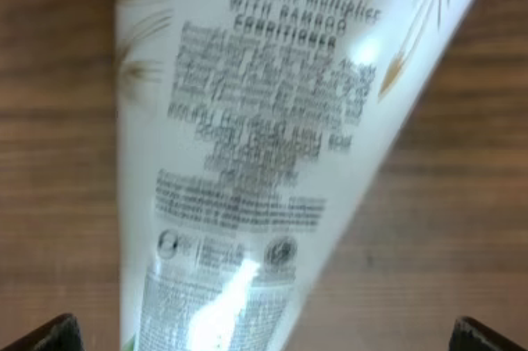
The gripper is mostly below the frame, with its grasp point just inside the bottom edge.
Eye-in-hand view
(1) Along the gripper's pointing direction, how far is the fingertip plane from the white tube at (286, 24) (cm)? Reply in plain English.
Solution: Moving straight along its axis, the tool tip reaches the level of the white tube at (286, 24) after 0.9 cm.
